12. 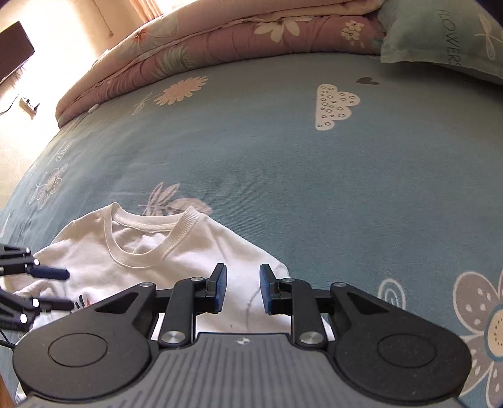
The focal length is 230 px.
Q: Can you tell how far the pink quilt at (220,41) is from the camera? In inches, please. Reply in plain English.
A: Roughly 20.1 in from the viewpoint.
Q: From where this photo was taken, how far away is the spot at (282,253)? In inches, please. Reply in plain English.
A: Roughly 8.3 in.
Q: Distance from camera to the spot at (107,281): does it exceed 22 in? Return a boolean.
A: false
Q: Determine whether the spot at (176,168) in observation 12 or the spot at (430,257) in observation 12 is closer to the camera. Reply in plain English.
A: The spot at (430,257) in observation 12, by the look of it.
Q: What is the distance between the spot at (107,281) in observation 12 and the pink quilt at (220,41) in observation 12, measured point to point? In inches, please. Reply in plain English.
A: Roughly 24.7 in in a straight line.
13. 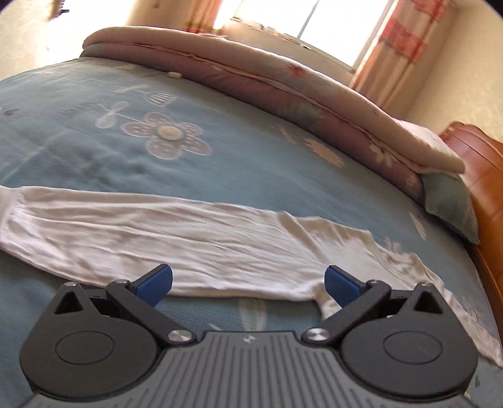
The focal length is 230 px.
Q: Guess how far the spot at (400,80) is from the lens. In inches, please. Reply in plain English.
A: Maybe 67.9 in.
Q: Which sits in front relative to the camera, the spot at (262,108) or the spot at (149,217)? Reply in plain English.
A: The spot at (149,217), it seems.
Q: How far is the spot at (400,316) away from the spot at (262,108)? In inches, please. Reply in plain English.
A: Somewhere around 32.7 in.
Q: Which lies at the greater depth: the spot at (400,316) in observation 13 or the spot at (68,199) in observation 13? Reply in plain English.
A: The more distant is the spot at (68,199) in observation 13.
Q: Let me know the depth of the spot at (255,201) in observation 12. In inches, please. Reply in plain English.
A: It's about 10.0 in away.
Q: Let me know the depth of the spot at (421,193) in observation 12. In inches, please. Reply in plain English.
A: The spot at (421,193) in observation 12 sits about 7.6 in away.
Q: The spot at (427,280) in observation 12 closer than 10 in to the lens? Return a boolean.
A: true
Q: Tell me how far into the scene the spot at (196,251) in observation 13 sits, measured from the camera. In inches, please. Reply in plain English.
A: Estimated at 9.7 in.
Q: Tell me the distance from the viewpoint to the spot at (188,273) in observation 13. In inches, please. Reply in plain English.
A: Looks like 8.8 in.
